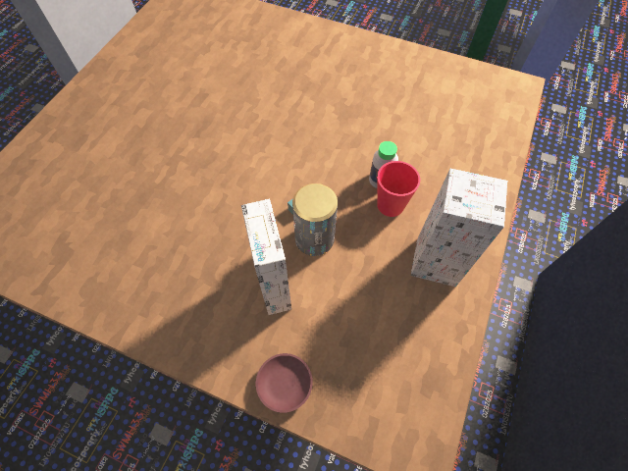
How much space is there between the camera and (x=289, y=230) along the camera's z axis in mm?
737

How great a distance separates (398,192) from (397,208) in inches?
2.01

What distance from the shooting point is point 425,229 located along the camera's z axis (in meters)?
0.655

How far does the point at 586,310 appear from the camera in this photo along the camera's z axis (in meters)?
1.105

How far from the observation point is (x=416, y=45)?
96.4 cm

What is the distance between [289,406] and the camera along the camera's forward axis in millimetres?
592

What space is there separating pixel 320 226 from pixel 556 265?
111.9cm

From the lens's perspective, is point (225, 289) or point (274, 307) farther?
point (225, 289)

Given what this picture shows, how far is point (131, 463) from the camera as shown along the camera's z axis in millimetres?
1252

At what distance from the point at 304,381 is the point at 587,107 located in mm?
1979

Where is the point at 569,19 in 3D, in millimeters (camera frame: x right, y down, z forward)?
(887, -751, 1484)

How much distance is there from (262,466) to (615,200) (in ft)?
5.362

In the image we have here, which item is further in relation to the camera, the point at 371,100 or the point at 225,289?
the point at 371,100

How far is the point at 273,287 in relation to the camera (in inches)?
22.45

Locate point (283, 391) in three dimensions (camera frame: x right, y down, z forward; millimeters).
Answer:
(-44, 221, 608)

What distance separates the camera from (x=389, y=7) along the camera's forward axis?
7.441ft

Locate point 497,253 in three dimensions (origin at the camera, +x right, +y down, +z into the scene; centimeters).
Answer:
(30.7, 3.0, 71.7)

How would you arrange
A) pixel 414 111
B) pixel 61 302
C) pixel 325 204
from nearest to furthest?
pixel 325 204, pixel 61 302, pixel 414 111

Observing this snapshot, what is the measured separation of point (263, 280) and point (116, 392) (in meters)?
1.071

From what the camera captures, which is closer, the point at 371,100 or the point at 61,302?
the point at 61,302

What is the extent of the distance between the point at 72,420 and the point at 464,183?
4.457ft

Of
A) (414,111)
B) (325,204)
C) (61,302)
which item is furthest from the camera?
(414,111)

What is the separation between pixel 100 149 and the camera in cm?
81.9
